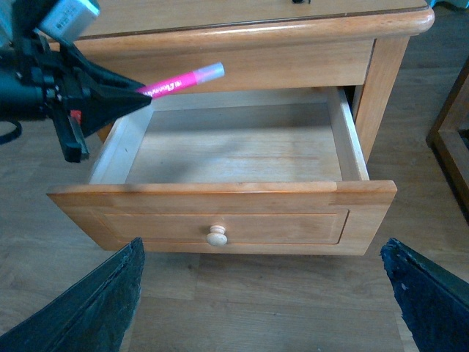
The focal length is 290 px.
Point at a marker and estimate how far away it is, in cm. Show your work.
Position in the image: (183, 80)
Endpoints: (146, 94), (223, 68)
Span in the image = √((223 - 146)² + (94 - 68)²) = 81 px
True span ≈ 8.3 cm
Depth = focal length · true span / span in the image = 290 · 8.3 / 81 = 29.7 cm
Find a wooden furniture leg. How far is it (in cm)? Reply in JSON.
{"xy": [447, 139], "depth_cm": 74.2}
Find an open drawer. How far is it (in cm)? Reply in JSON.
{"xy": [220, 205], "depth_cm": 31.5}
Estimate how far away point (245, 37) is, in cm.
33.1
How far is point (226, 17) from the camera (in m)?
0.34
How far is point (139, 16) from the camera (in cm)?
37.7
